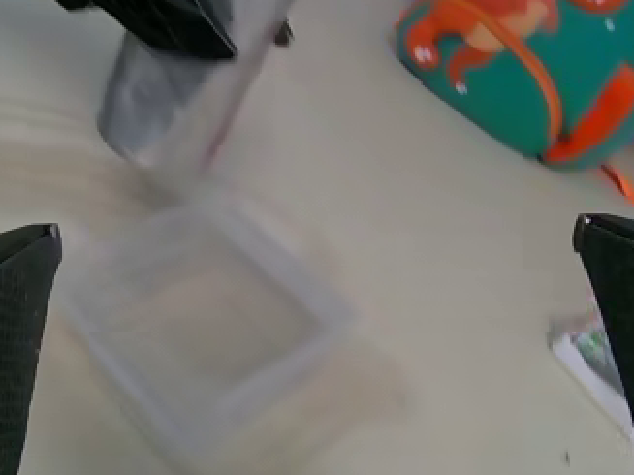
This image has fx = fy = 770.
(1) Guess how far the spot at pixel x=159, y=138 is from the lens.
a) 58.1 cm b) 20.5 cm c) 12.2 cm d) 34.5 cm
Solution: d) 34.5 cm
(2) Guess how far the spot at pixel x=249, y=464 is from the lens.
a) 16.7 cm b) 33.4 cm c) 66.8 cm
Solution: b) 33.4 cm
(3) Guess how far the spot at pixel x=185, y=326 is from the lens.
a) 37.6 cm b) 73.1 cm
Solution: a) 37.6 cm
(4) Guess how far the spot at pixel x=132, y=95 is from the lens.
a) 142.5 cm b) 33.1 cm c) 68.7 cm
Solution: b) 33.1 cm
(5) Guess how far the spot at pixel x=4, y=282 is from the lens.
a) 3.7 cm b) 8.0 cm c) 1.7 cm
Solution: b) 8.0 cm
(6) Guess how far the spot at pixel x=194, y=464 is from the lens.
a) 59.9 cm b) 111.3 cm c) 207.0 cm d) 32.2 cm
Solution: d) 32.2 cm
